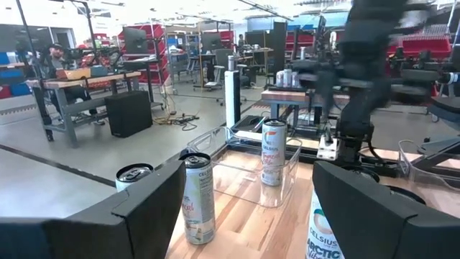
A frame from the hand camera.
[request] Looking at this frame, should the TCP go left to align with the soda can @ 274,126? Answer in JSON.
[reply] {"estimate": false}
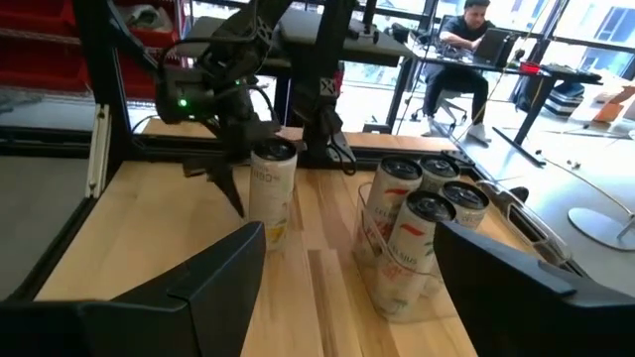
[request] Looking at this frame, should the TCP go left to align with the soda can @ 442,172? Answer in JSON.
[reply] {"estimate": false}
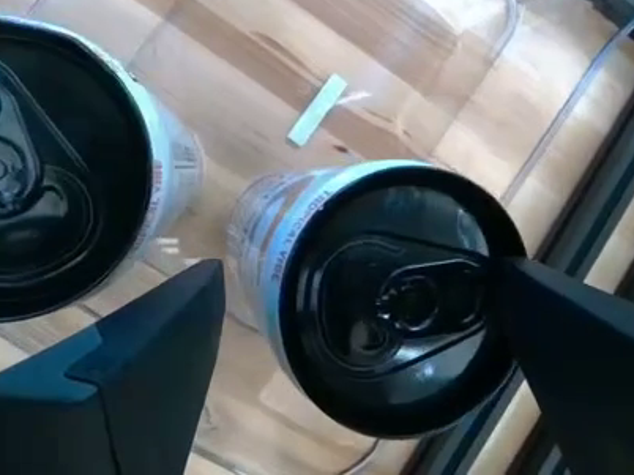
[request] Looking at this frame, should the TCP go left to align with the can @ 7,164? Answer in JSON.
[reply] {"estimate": true}
